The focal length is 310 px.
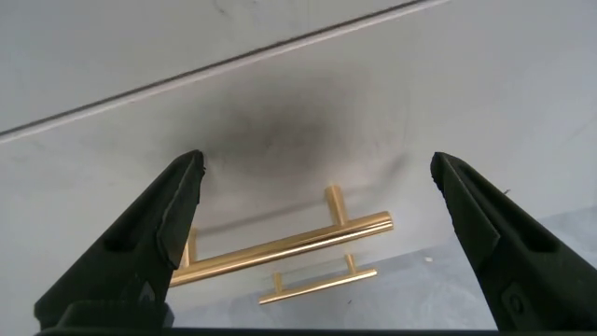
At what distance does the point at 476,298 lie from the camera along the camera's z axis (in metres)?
0.528

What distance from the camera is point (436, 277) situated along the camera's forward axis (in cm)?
55.7

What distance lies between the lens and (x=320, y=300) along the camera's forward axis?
1.915 ft

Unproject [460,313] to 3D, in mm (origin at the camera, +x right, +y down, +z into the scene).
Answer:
(282, 251, 524)

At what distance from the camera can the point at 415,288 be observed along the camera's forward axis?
1.826ft

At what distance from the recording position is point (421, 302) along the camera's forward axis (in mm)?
544

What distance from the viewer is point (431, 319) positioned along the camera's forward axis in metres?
0.529

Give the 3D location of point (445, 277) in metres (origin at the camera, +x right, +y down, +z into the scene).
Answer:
(0.270, 0.200, 0.554)

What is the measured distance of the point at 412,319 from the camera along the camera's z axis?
53.5 cm

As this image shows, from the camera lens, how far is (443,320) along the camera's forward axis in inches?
20.64

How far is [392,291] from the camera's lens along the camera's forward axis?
56.3 centimetres
